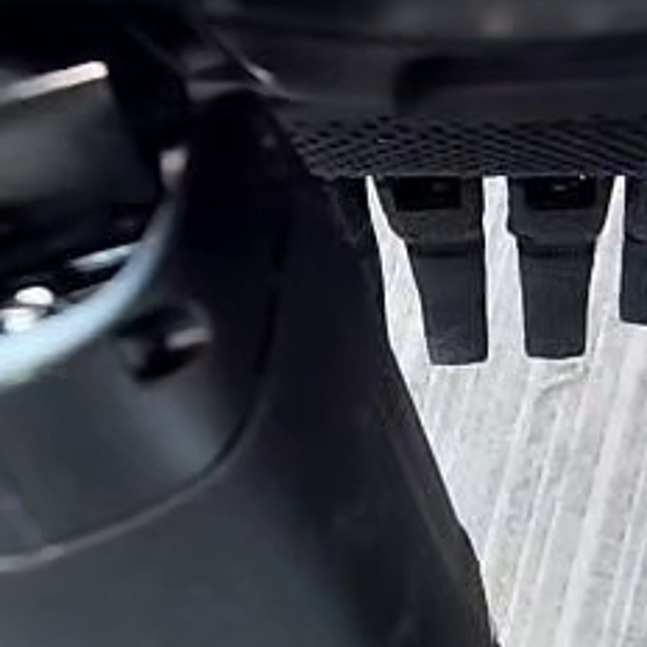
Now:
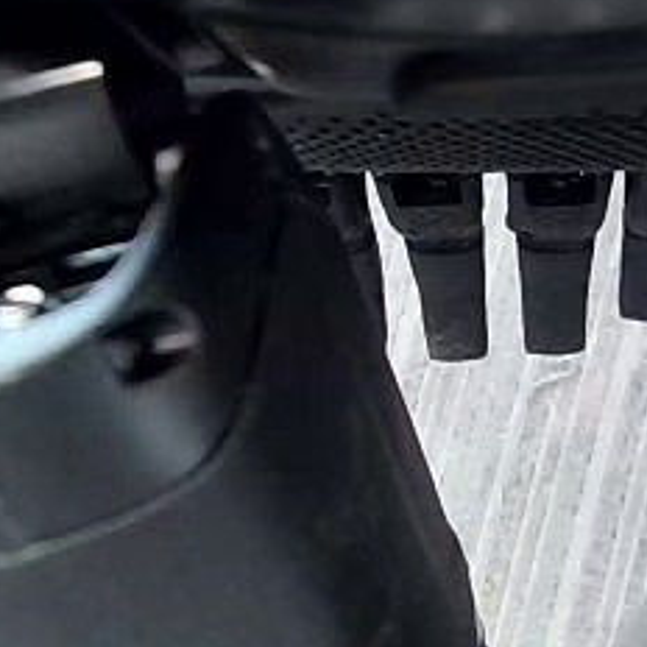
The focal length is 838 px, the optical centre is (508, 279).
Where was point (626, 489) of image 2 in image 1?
[633, 491]
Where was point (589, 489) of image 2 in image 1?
[597, 491]
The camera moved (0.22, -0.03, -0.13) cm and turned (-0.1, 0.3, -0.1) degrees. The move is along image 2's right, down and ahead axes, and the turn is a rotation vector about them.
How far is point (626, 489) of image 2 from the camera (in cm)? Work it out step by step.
Same point in image 1: (633, 491)
Lens distortion: small
Without the rotation = (633, 491) rotated by (0.1, -0.3, 0.1) degrees = (628, 489)
Disparity in x = 628 - 626 = 2 px, too small to triangulate
Depth by eye ≈ 62.1 cm
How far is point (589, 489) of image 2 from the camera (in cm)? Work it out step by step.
Same point in image 1: (597, 491)
Lens distortion: small
Without the rotation = (597, 491) rotated by (0.1, -0.3, 0.1) degrees = (592, 489)
Disparity in x = 592 - 589 = 3 px, too small to triangulate
Depth by eye ≈ 62.9 cm
